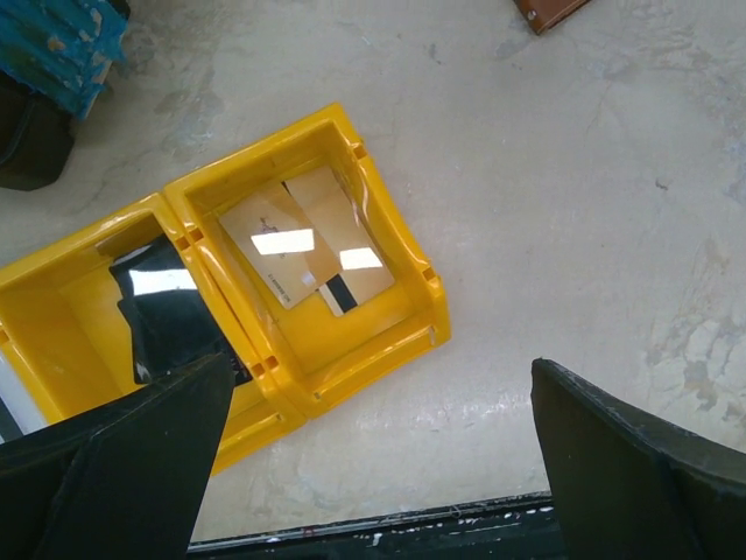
Measure the tan card located at (273, 232) for me, longest side.
1. 4.1 cm
2. 8.4 cm
3. 17.0 cm

2.

Find the depth of the tan card located at (273, 232).
1. 66.5 cm
2. 37.5 cm

2.

Not the length, the width: how wide is the tan card located at (273, 232)?
1. 3.3 cm
2. 5.4 cm
3. 8.9 cm
4. 2.0 cm

2.

